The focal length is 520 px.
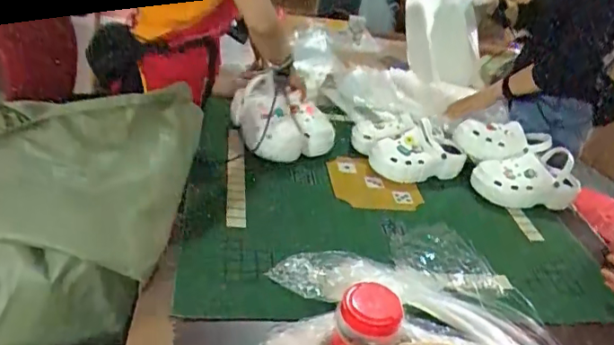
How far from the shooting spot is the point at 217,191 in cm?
98.8

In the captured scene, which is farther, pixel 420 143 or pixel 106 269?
pixel 420 143

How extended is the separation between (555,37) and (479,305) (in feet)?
2.728

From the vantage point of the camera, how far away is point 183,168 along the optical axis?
3.176 ft

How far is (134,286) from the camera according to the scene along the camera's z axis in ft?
2.679

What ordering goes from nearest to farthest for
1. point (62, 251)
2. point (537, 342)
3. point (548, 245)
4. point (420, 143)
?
point (62, 251) < point (537, 342) < point (548, 245) < point (420, 143)

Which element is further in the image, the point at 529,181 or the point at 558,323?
the point at 529,181

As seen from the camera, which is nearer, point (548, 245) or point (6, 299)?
point (6, 299)

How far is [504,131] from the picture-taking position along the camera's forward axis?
131.2cm

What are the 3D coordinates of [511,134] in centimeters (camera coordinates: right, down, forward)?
(51.3, -9.6, 131.3)

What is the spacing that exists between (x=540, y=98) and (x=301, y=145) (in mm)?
753

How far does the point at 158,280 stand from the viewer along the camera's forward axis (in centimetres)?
84.8

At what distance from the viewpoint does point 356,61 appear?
1.646 m

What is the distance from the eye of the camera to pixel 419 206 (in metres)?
1.171

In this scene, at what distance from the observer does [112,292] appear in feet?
2.640

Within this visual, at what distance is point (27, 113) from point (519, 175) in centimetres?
105.1

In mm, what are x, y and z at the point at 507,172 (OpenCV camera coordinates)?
(479, -1, 1247)

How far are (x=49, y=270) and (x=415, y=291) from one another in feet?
1.978

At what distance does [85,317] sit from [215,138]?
1.273 ft

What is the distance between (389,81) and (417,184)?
0.723 m

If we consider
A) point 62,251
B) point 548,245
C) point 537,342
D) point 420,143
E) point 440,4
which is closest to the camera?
point 62,251

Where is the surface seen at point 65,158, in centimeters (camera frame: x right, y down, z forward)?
(-36.5, -2.1, 79.2)

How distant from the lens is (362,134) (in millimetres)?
1267
